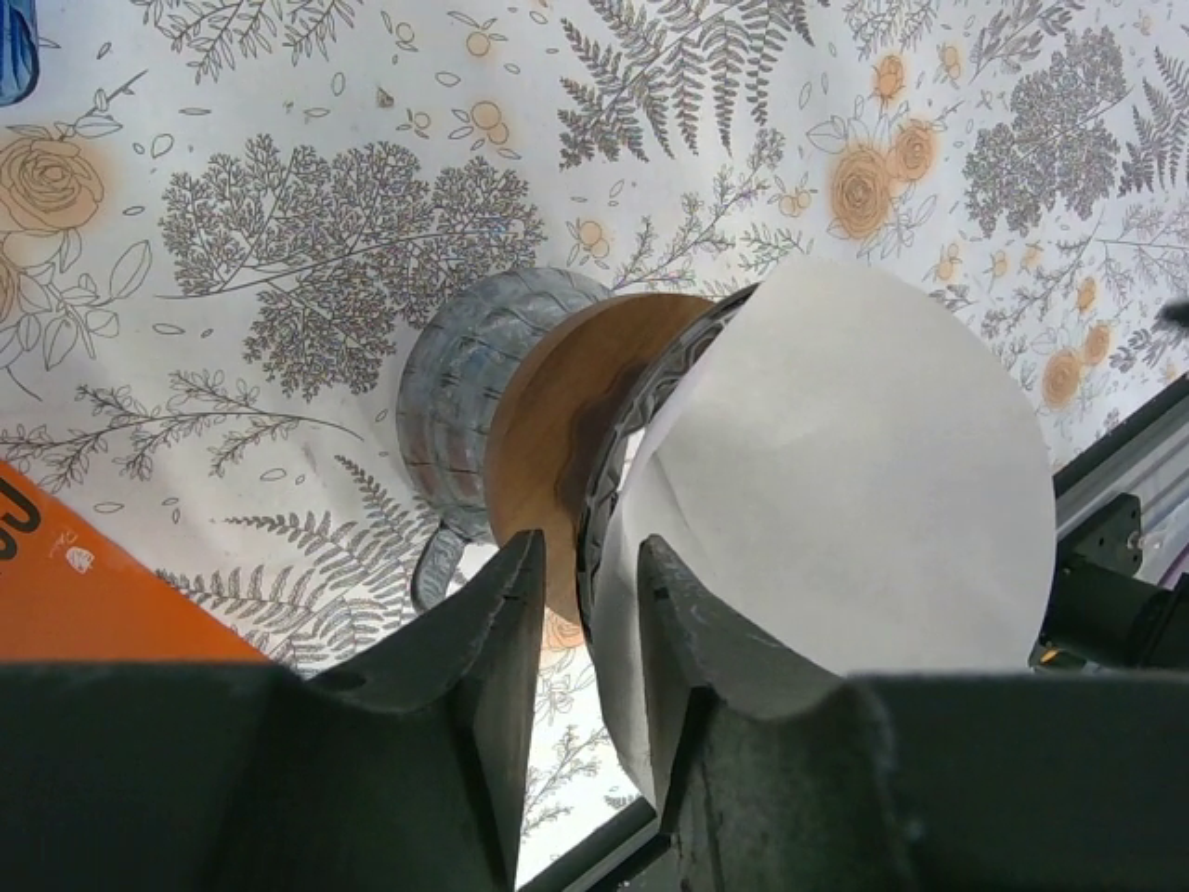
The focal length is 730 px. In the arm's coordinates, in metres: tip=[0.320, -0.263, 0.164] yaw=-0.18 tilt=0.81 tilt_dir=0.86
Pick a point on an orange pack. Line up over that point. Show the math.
Orange pack: pixel (77, 595)
Where the gripper would land: (505, 496)
Error right in the image ≈ -0.106 m
Error up in the image ≈ -0.036 m
Image right, in the arm's axes = (cos(yaw), sin(yaw)) = (cos(-0.18), sin(-0.18)) = (0.984, -0.179)
Image up, in the arm's axes = (-sin(yaw), cos(yaw)) = (0.179, 0.984)
Move = error right * image right + error up * image up = -0.106 * (0.984, -0.179) + (-0.036) * (0.179, 0.984) = (-0.111, -0.016) m
Goal = tip + move = (0.320, -0.263) + (-0.111, -0.016) = (0.209, -0.279) m
Length of the move = sqrt((-0.111)^2 + (-0.016)^2) = 0.112 m
Lined up already (within 0.02 m)? 0.112 >= 0.02, so no
